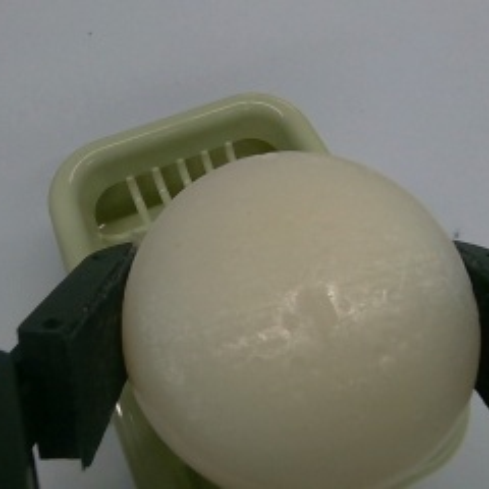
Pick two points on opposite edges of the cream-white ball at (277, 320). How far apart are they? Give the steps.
Actual size ≈ 6.1 cm
Endpoints: (125, 320), (475, 320)
Size in the image = 475 − 125 = 350 px
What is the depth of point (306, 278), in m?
0.070
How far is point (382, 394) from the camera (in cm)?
6.7
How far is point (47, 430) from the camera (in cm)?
6.9
